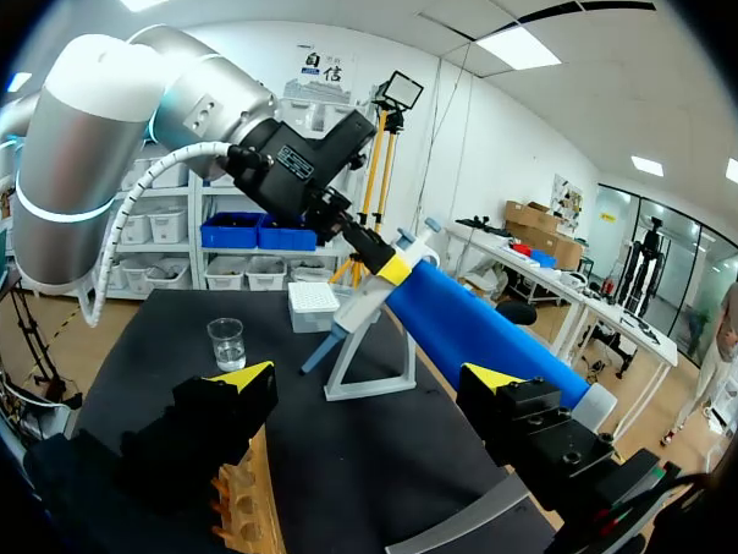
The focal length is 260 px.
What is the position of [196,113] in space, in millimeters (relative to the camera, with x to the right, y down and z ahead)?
(-128, -121, 130)

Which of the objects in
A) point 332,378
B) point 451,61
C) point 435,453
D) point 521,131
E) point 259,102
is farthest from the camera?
point 521,131

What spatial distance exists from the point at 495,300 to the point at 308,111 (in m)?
2.74

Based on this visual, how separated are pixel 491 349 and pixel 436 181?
2.67m

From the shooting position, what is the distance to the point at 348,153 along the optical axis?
185 millimetres

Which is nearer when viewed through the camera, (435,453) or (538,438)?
(538,438)

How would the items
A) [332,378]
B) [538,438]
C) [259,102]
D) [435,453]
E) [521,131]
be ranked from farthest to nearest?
[521,131]
[332,378]
[435,453]
[259,102]
[538,438]

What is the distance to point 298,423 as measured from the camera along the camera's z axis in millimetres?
337

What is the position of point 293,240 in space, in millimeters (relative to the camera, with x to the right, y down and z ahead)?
(-515, -251, 1705)

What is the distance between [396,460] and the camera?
29.8 cm

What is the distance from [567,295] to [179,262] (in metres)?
2.85

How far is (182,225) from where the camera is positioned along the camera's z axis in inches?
61.28

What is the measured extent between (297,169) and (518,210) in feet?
10.37

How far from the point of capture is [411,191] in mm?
2475

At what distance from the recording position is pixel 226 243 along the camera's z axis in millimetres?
1570

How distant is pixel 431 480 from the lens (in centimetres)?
26.7

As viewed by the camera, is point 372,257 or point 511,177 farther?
point 511,177

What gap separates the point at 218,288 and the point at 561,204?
4.71m

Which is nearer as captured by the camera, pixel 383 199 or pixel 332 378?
pixel 332 378

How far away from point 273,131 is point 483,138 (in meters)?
3.09

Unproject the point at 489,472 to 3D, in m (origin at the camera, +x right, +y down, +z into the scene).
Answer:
(0.180, 0.293, 0.271)

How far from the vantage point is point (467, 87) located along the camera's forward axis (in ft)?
7.12

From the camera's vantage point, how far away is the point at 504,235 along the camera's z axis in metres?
2.02
